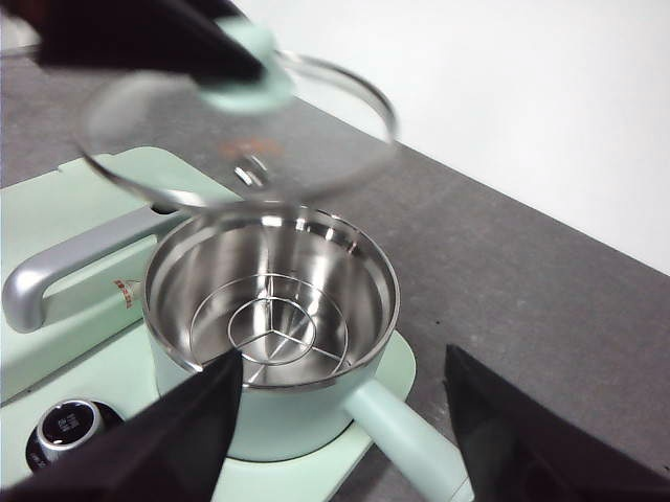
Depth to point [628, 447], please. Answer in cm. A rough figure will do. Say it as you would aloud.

forty-two centimetres

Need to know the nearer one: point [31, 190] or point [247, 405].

point [247, 405]

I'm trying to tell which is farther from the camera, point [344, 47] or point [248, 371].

point [344, 47]

